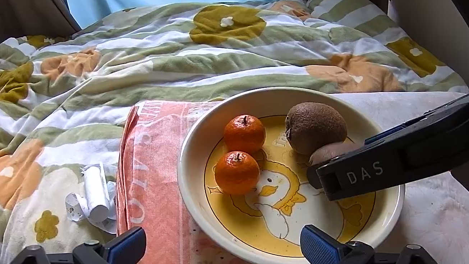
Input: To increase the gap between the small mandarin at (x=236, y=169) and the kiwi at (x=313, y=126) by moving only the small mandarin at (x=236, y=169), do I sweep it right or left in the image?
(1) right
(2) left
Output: 2
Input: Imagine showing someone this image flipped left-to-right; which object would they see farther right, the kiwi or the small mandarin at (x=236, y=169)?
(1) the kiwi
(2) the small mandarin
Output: 2
